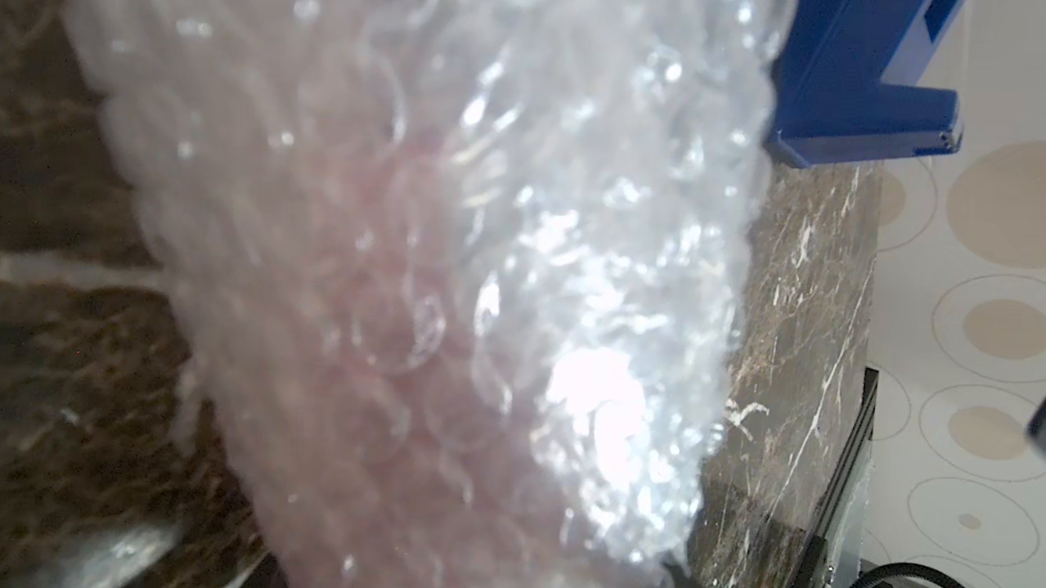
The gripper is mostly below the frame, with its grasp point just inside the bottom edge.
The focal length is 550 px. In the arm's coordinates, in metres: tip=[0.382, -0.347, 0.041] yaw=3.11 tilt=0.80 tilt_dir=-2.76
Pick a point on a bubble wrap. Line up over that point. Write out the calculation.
Bubble wrap: pixel (432, 5)
Where the gripper would land: (466, 579)
Gap right in the picture ~ -0.026 m
Gap up in the picture ~ 0.079 m
Picture right, in the arm's axes = (cos(yaw), sin(yaw)) = (cos(3.11), sin(3.11)) = (-1.000, 0.032)
Picture up, in the arm's axes = (-sin(yaw), cos(yaw)) = (-0.032, -1.000)
Move = gap right * picture right + gap up * picture up = -0.026 * (-1.000, 0.032) + 0.079 * (-0.032, -1.000) = (0.023, -0.080) m
New position = tip + move = (0.382, -0.347) + (0.023, -0.080) = (0.405, -0.427) m
Length of the move = sqrt(0.023**2 + (-0.080)**2) = 0.083 m
Lined up before the move (within 0.02 m)? 0.083 >= 0.02, so no
